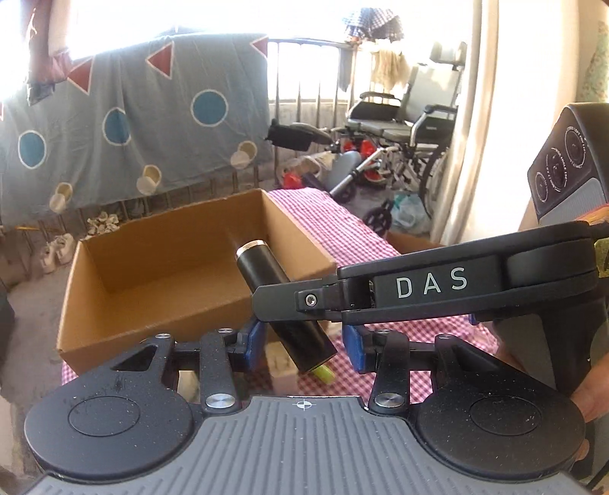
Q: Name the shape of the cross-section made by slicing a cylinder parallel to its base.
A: A circle
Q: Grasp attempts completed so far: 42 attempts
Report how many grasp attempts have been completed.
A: So far, 42 attempts have been completed.
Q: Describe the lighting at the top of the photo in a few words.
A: Very bright and overexposed
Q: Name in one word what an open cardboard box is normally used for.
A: Storage
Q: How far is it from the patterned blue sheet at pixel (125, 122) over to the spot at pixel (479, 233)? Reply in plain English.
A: The straight-line distance between the patterned blue sheet at pixel (125, 122) and the spot at pixel (479, 233) is 182.1 centimetres.
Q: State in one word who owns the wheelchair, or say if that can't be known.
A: Unknown
